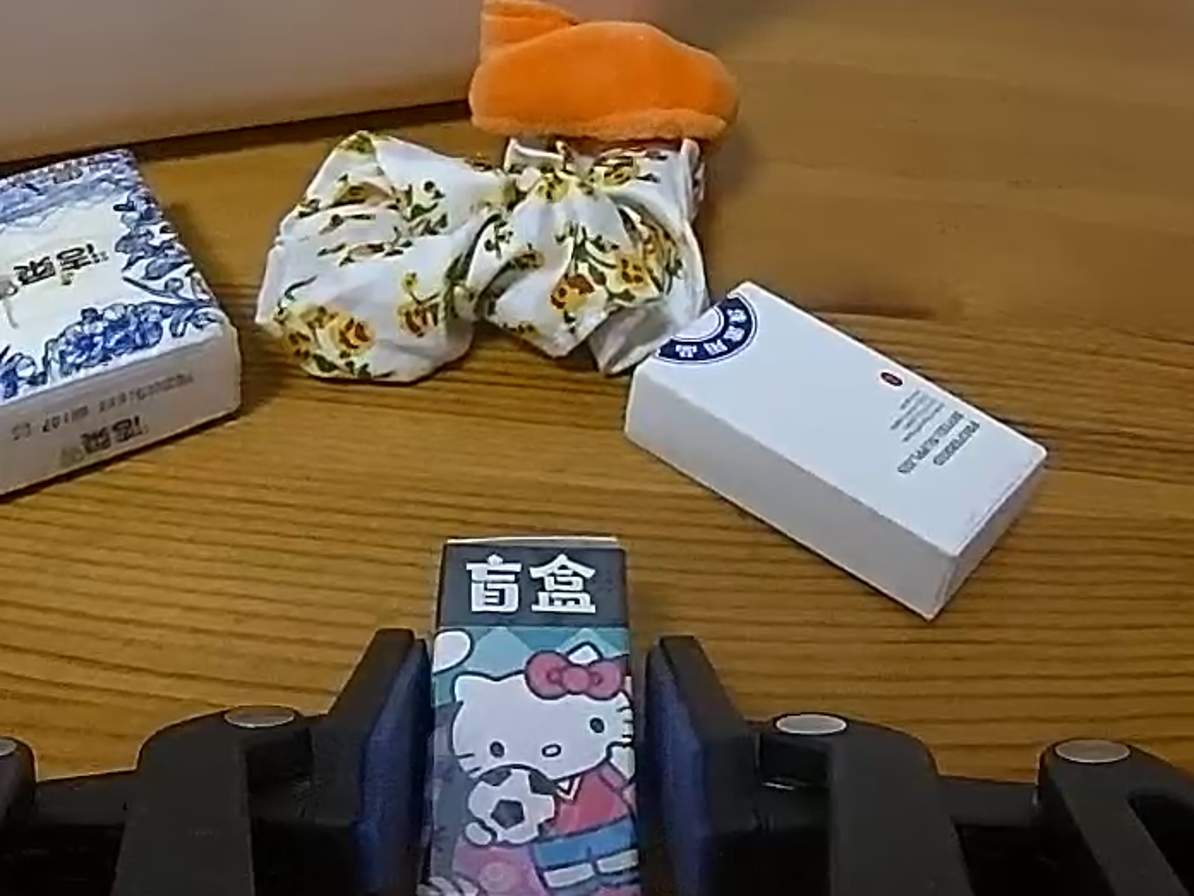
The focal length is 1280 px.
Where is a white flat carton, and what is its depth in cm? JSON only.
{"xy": [836, 441], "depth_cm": 18.5}
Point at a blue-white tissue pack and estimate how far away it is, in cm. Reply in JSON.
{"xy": [72, 321], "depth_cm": 18.6}
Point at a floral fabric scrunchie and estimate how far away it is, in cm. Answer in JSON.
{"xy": [484, 253], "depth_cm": 20.4}
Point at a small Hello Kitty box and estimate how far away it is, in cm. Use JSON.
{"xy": [536, 750], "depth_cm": 12.0}
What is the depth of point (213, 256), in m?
0.235
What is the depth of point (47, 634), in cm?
17.0
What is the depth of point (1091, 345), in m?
0.228
